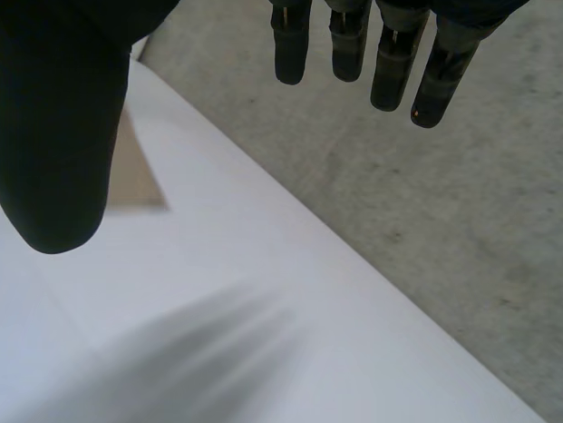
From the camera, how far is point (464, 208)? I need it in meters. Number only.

0.608

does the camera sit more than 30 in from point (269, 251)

no

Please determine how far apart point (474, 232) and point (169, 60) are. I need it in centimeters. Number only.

78.6

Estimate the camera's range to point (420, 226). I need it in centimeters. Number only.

64.3

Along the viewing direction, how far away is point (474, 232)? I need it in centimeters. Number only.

60.4

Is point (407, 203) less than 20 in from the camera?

no

